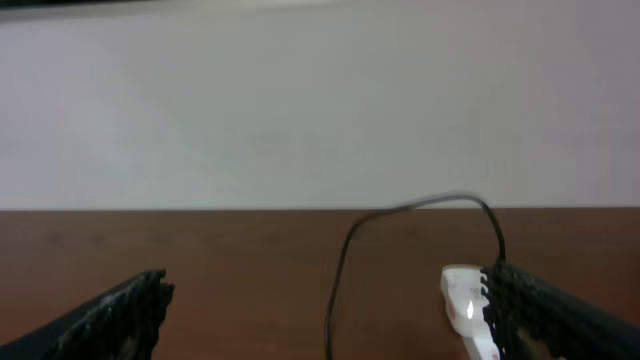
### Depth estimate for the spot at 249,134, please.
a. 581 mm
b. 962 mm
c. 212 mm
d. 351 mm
a

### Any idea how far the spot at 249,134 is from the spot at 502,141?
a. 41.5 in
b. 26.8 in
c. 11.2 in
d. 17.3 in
d

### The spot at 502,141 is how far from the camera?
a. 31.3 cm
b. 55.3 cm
b

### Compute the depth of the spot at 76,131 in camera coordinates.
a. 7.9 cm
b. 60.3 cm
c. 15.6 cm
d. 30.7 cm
b

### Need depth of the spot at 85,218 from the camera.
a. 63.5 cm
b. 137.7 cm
a

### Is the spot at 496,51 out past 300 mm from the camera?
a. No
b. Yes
b

